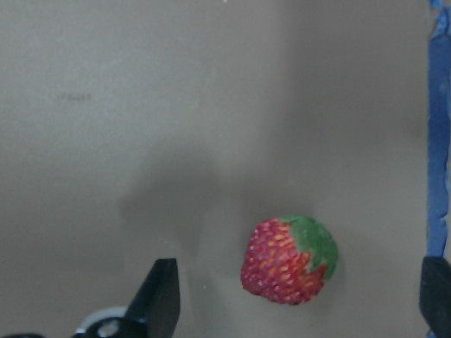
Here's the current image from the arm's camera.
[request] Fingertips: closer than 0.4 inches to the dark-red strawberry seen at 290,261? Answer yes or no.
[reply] No
